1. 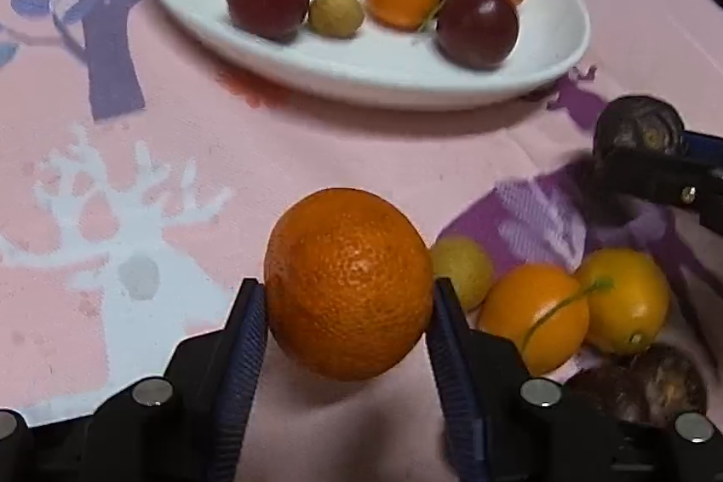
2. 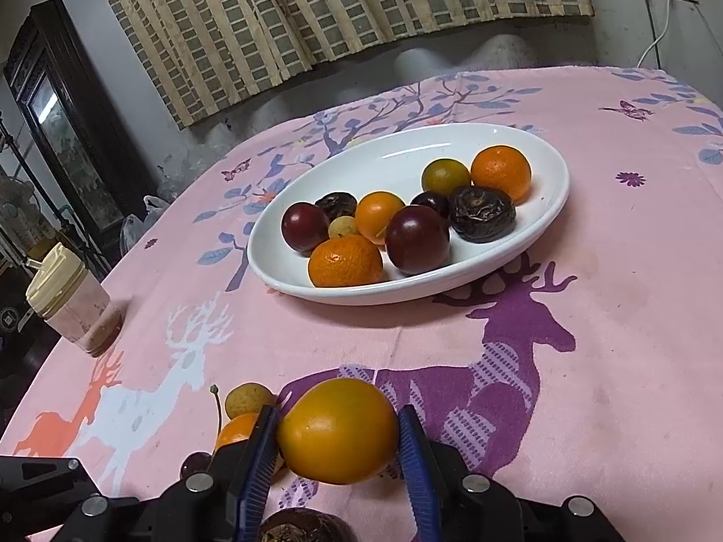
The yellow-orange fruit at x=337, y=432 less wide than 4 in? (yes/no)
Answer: Yes
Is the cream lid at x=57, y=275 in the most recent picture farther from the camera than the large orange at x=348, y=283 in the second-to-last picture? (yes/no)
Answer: Yes
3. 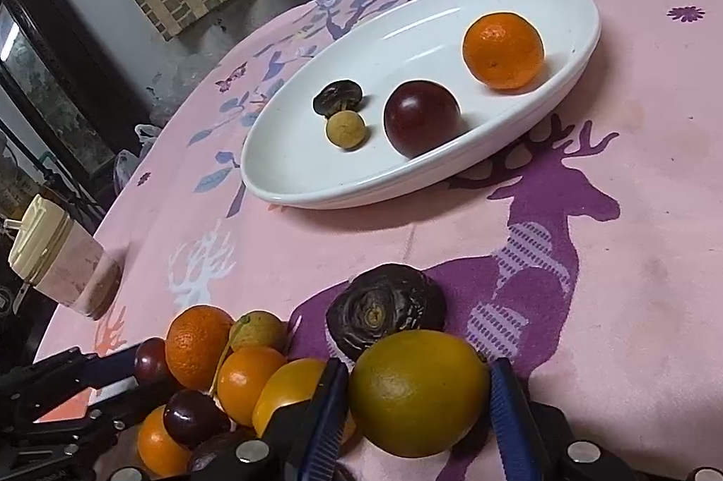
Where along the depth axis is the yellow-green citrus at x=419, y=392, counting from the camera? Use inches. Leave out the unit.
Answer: 4.4
